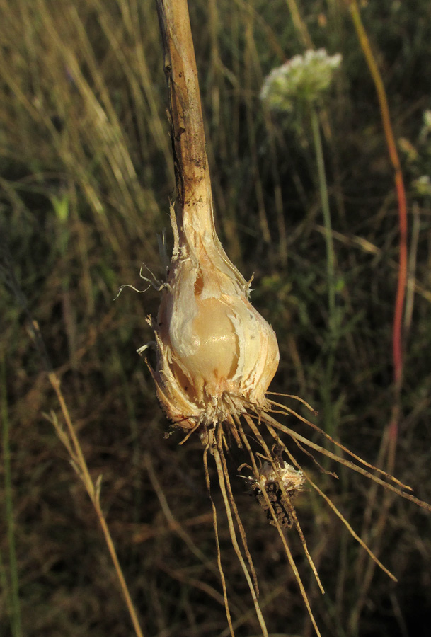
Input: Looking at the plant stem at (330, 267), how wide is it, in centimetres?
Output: 0.4
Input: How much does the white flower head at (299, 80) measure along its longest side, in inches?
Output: 2.1
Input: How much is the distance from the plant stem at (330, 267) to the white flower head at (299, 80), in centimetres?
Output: 11.5
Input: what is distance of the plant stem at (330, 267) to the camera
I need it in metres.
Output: 0.422
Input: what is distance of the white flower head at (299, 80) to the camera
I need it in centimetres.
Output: 40.8
